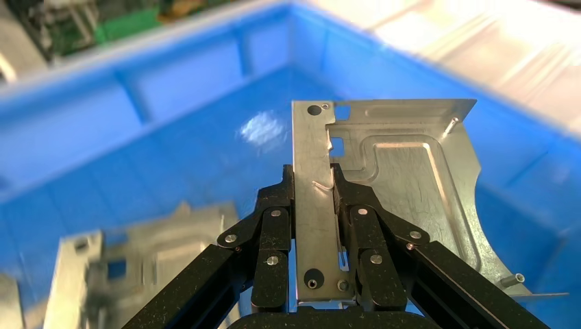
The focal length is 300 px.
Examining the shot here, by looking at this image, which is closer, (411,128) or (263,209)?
(263,209)

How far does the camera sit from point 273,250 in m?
0.101

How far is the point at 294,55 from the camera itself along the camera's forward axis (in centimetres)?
38.5

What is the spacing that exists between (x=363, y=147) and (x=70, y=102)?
24.9 cm

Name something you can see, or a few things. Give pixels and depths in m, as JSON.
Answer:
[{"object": "blue tray", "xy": [171, 90], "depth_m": 0.309}]

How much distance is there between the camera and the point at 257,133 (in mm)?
320

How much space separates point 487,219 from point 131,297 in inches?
11.54

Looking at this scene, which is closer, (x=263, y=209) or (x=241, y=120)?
(x=263, y=209)

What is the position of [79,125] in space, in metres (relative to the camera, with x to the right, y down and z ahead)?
(-0.193, -0.039, 0.269)

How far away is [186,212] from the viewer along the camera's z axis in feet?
0.832

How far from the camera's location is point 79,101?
258 mm

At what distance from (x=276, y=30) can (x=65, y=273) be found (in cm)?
31.3

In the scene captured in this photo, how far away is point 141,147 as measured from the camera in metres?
0.306

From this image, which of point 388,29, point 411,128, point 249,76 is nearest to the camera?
point 411,128

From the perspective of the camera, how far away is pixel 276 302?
0.267 feet

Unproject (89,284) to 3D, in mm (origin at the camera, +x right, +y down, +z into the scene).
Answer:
(-139, 80, 203)

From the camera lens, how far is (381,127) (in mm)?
189

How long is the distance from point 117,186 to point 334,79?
257 mm
